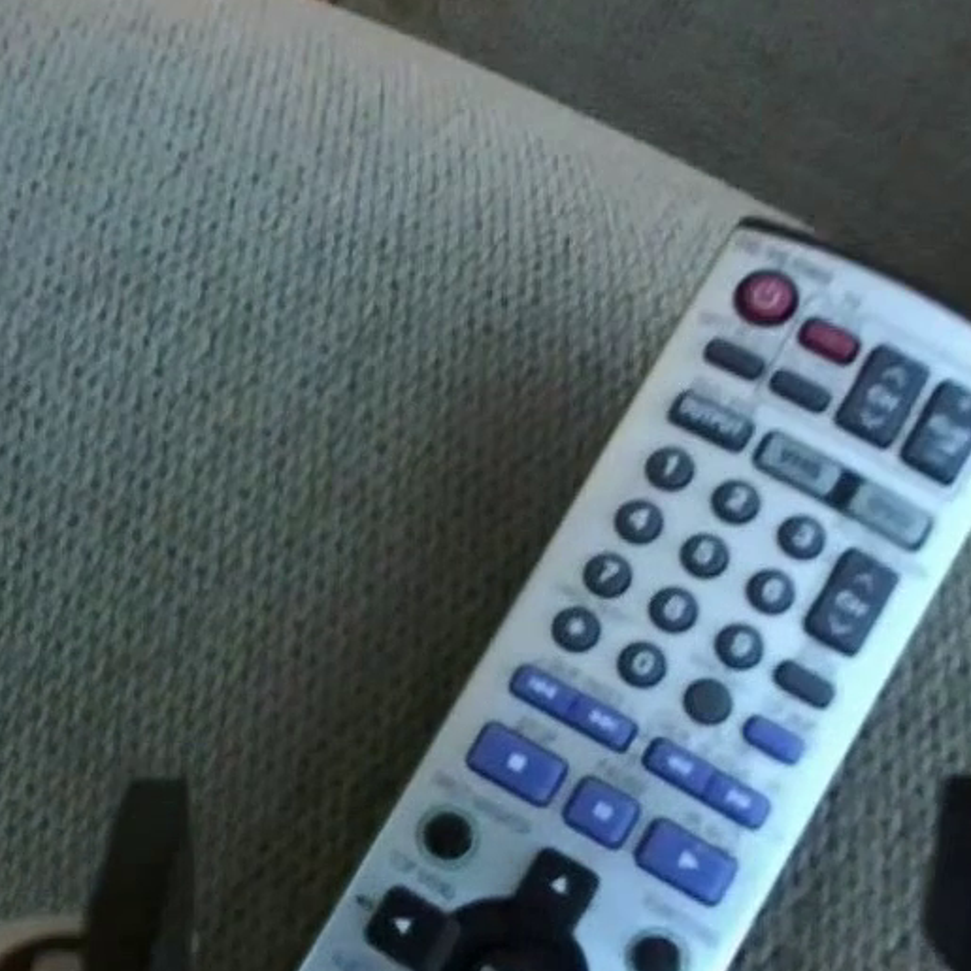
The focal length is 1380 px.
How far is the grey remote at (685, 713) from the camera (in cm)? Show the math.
Actual size ~ 5.2 cm
Opposite edges: (510, 611), (826, 795)
Apparent size = sqrt((826 - 510)**2 + (795 - 611)**2) = 366 px
Distance = focal length * actual size / apparent size = 1380 * 5.2 / 366 = 19.6 cm
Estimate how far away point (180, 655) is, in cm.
22.8
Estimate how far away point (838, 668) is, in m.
0.198
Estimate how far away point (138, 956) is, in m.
0.120
